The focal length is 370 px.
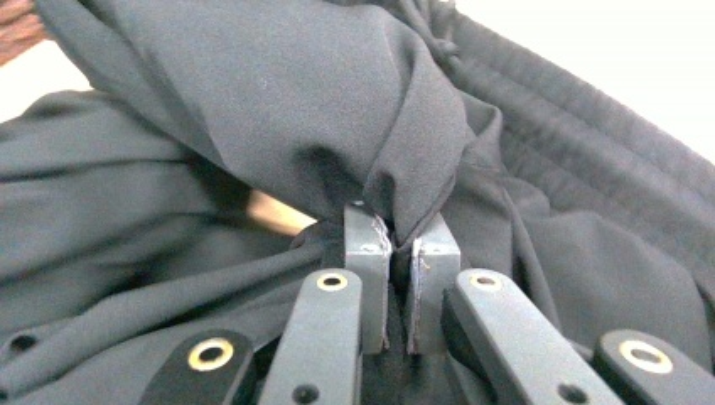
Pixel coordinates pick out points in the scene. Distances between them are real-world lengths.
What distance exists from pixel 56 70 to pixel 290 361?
0.286 meters

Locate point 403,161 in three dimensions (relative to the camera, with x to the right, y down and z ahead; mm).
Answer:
(12, -10, 90)

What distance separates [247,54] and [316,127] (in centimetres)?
2.6

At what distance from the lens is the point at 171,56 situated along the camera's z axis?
3.81 inches

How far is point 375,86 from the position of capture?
0.306 ft

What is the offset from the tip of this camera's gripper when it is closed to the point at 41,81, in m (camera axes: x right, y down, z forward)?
(-0.213, -0.087, 0.123)

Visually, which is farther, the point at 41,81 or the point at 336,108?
the point at 41,81

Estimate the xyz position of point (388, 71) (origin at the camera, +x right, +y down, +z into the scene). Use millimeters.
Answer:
(8, -34, 95)

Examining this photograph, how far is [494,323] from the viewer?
64mm

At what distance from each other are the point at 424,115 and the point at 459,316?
48mm

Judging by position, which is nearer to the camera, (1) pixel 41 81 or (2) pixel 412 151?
(2) pixel 412 151

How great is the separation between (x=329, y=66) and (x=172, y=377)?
0.075 meters

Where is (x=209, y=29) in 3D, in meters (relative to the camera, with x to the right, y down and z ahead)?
(-0.038, -0.045, 0.095)

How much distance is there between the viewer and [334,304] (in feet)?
0.224

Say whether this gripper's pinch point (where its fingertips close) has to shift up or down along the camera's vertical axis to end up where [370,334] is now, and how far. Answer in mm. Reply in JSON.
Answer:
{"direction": "down", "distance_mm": 23}

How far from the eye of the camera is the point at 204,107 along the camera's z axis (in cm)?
9.5

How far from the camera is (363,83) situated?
0.093m

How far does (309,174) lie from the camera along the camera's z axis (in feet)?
0.335

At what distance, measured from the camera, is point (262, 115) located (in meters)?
0.092

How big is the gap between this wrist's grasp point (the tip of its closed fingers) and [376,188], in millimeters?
22

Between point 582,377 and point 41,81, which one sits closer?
point 582,377

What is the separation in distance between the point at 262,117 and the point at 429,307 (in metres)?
0.063

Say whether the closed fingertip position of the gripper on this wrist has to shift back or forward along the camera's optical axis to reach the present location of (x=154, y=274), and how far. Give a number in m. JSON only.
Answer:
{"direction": "forward", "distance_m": 0.035}

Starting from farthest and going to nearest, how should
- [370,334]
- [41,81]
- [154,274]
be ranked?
[41,81], [154,274], [370,334]

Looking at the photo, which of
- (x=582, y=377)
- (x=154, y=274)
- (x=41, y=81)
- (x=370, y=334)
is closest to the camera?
(x=582, y=377)

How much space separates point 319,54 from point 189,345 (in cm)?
7.2

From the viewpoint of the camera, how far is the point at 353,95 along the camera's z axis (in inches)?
3.65
